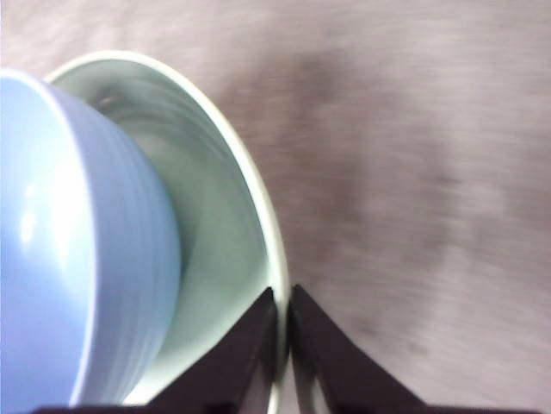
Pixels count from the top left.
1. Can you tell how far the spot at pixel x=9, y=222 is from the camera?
Around 19.6 cm.
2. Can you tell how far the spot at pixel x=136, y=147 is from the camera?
Around 15.9 cm.
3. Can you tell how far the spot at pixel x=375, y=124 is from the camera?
Around 20.6 cm.
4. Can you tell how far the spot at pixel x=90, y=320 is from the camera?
Around 10.8 cm.
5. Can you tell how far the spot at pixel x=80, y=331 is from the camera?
Around 18.1 cm.
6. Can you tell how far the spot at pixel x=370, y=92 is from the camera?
Around 21.1 cm.
